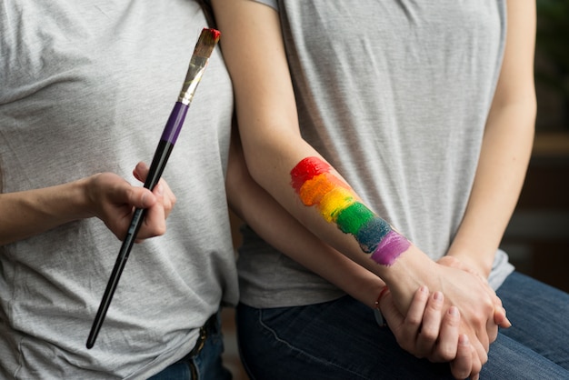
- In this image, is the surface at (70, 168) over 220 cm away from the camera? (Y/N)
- N
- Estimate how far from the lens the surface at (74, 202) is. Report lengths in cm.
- 101.3 cm
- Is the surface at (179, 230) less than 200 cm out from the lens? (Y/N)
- Y
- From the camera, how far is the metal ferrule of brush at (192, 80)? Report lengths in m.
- 0.954 m
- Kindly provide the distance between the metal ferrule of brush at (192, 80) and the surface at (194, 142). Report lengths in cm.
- 17.6 cm
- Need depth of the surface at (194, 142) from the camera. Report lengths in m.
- 1.123 m
